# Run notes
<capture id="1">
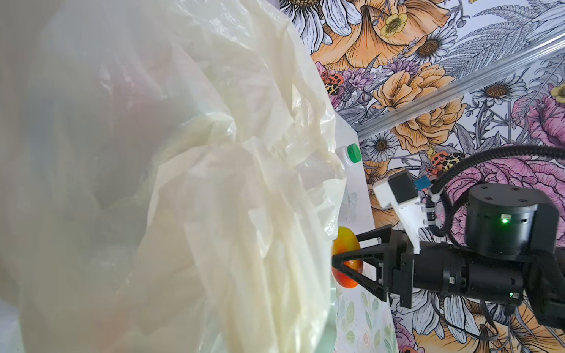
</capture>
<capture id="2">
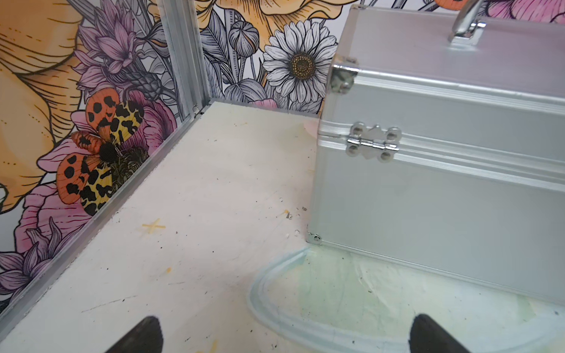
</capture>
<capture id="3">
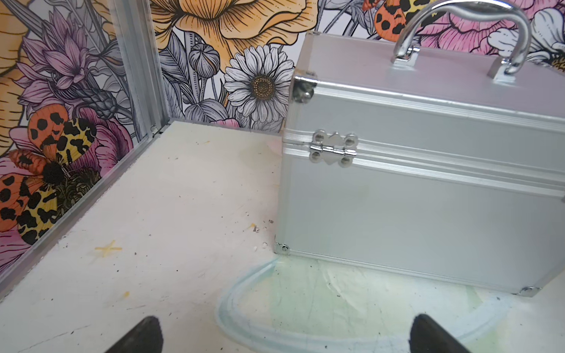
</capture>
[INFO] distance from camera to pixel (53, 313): 7.7 inches.
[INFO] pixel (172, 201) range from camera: 11.7 inches.
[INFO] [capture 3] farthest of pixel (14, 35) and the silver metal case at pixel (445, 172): Pixel (14, 35).
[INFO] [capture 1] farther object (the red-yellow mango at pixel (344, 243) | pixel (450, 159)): Pixel (450, 159).
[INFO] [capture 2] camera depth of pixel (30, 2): 9.1 inches.
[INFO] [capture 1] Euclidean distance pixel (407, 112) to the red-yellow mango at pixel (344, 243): 29.0 inches.
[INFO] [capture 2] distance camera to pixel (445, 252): 8.1 inches.
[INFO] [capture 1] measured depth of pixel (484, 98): 31.1 inches.
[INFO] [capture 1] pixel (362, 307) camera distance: 23.9 inches.
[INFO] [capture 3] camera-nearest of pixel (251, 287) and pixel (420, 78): Pixel (420, 78).
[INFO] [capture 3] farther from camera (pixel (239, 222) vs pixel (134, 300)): Pixel (239, 222).
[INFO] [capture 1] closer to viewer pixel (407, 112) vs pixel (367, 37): Pixel (367, 37).
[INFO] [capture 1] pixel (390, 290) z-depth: 12.1 inches.
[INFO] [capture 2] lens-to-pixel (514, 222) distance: 6.7 inches.
